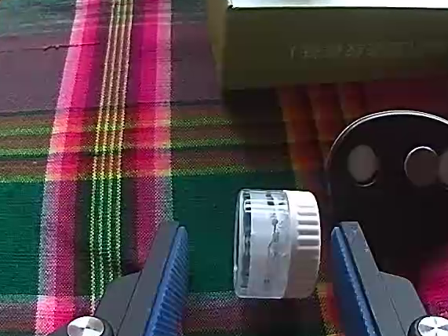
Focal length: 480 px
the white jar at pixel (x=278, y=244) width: 20 mm
